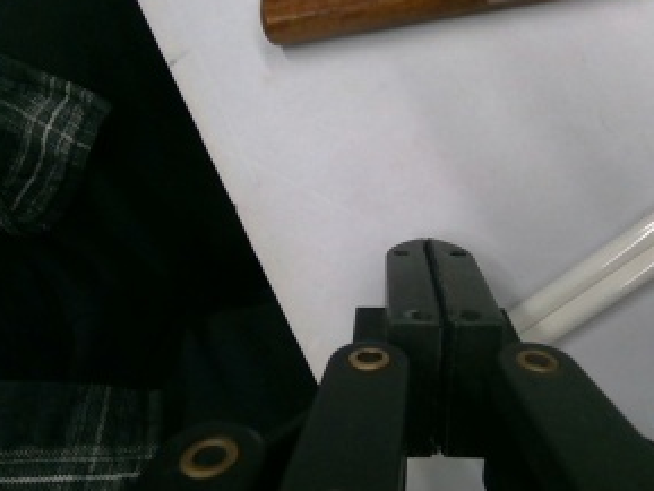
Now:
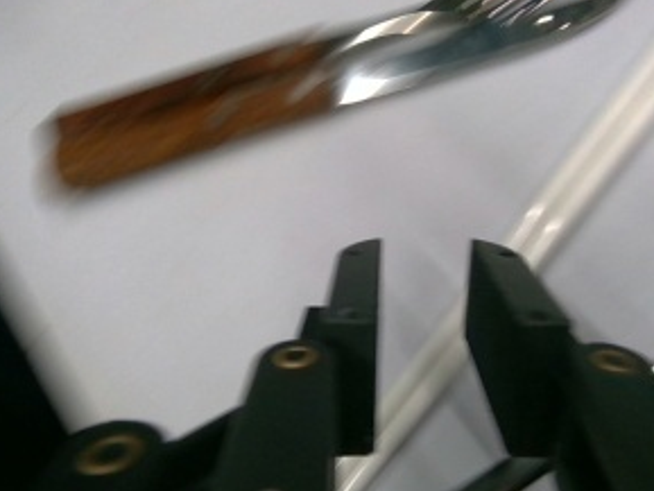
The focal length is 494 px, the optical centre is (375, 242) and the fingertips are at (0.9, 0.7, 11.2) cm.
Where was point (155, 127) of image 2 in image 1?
out of view
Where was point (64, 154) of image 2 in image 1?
[271, 0]
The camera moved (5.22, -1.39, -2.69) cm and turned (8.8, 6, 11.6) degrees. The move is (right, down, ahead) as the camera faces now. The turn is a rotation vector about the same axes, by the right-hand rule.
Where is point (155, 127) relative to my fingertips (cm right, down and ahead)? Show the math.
In image 1: out of view, so can't triangulate
Depth ≈ 15.6 cm
Right of the camera = (x - centre x) * depth / focal length = (155 - 375) * 15.6 / 494 = -6.9 cm
Down from the camera = (y - centre y) * depth / focal length = (127 - 242) * 15.6 / 494 = -3.6 cm
Offset = (right, down, depth) - fingertips = (-6.9, -3.6, 15.6) - (0.9, 0.7, 11.2) = (-7.8, -4.3, 4.4) cm
Would closing now pinch that exact spot? no
